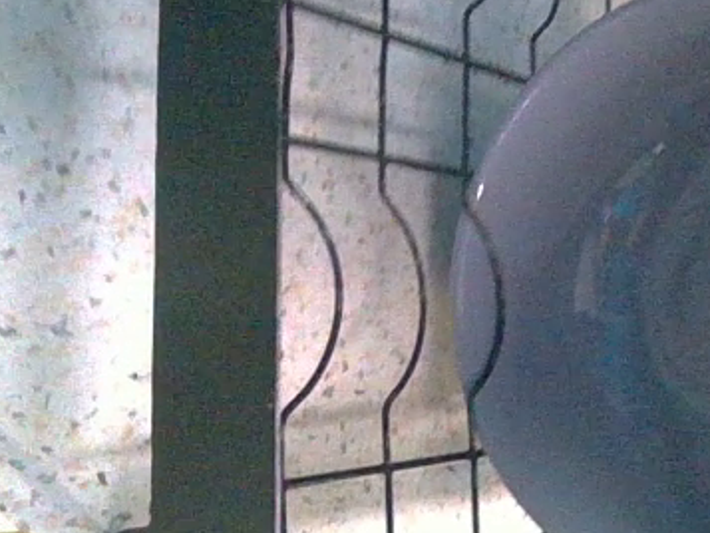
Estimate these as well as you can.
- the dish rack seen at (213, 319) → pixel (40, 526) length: 0.07 m
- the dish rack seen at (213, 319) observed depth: 0.15 m
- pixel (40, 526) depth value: 0.18 m
